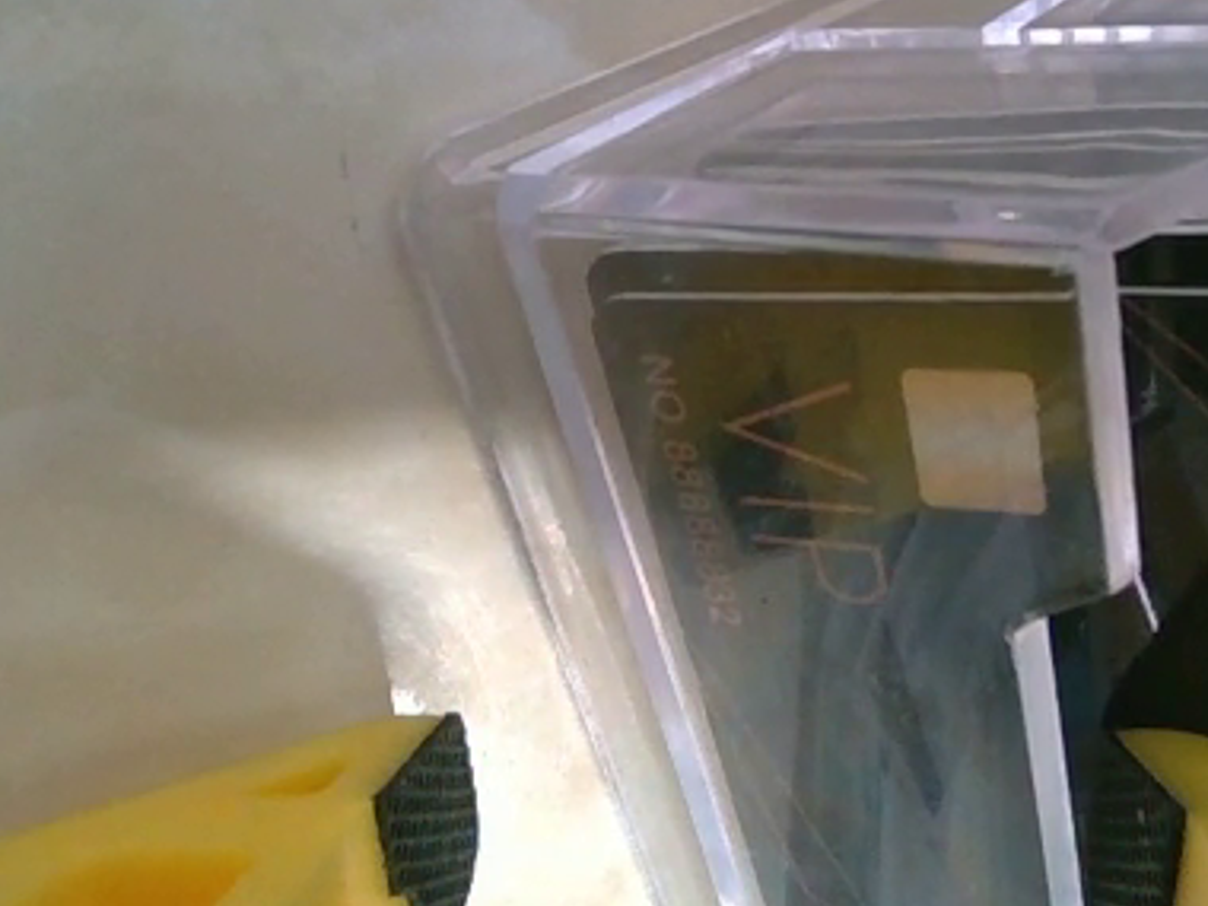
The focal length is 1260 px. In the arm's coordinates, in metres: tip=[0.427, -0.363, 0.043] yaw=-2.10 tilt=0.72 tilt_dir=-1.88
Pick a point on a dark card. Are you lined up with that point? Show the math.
Dark card: pixel (859, 602)
Going straight down, the gripper lands at: (689, 710)
Gap right in the image ≈ 0.003 m
Gap up in the image ≈ 0.016 m
Image right, in the arm's axes = (cos(yaw), sin(yaw)) = (cos(-2.10), sin(-2.10)) = (-0.505, -0.863)
Image up, in the arm's axes = (-sin(yaw), cos(yaw)) = (0.863, -0.505)
Move = gap right * image right + gap up * image up = 0.003 * (-0.505, -0.863) + 0.016 * (0.863, -0.505) = (0.012, -0.011) m
New position = tip + move = (0.427, -0.363) + (0.012, -0.011) = (0.439, -0.374) m
Length of the move = sqrt(0.012^2 + (-0.011)^2) = 0.016 m
Lined up (within 0.02 m)? 0.016 < 0.02, so yes
